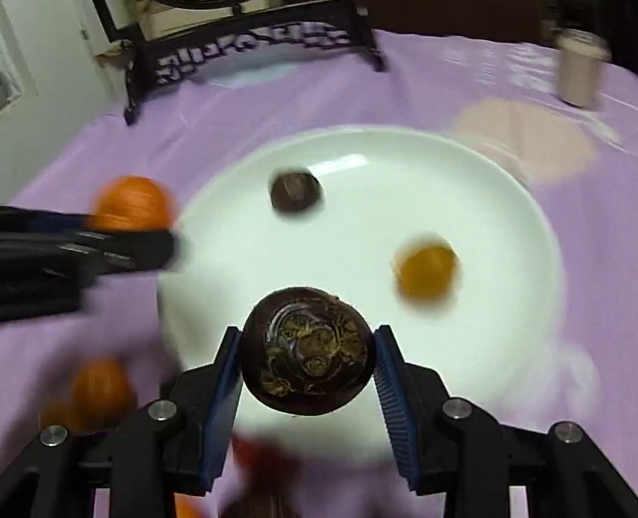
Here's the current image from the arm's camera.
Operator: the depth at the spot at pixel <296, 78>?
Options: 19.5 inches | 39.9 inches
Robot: 19.5 inches
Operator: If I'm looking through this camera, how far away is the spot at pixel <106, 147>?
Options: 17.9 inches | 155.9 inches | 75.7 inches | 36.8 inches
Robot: 17.9 inches
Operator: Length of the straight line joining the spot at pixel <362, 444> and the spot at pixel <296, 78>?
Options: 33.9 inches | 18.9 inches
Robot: 18.9 inches
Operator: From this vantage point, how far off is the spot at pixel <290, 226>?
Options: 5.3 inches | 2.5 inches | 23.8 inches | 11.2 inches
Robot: 11.2 inches
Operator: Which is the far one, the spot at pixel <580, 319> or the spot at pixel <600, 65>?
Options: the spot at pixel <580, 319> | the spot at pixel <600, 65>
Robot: the spot at pixel <600, 65>
